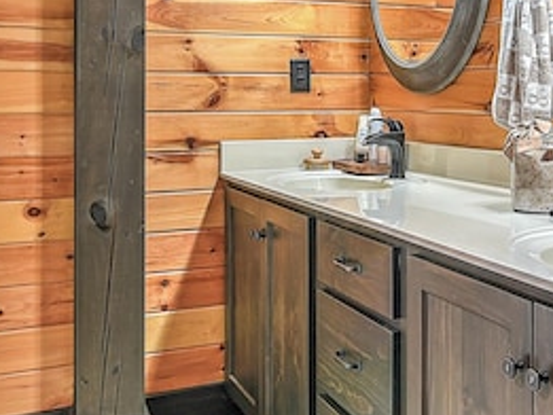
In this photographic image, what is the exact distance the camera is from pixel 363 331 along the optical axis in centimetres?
176

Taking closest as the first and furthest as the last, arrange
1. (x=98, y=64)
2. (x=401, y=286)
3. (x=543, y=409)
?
(x=543, y=409) → (x=401, y=286) → (x=98, y=64)

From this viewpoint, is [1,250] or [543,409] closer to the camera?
[543,409]

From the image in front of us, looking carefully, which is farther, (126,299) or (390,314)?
(126,299)

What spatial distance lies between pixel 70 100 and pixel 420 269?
4.87 ft

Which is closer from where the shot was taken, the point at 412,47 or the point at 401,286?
the point at 401,286

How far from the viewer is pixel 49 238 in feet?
8.60

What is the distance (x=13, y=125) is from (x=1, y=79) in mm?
146

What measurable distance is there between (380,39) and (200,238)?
0.94m

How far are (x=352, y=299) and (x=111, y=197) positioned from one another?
1016mm

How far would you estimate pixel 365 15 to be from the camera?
2.91 m

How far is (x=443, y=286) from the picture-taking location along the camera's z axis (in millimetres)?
1428

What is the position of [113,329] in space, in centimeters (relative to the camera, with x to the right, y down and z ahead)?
(-49, 36, 258)

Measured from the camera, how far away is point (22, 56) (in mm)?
2522

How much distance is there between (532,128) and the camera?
183 centimetres

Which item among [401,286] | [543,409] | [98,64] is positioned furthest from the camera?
[98,64]

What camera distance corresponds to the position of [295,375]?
7.11 feet

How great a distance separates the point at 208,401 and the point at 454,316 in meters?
1.60

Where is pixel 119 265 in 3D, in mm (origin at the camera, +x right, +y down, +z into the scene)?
(-471, 171, 2558)

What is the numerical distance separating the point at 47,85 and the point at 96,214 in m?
0.43

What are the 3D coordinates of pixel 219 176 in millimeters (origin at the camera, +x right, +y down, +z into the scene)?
(-190, -110, 2781)

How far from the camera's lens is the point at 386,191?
2.27m

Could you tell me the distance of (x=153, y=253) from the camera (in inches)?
108
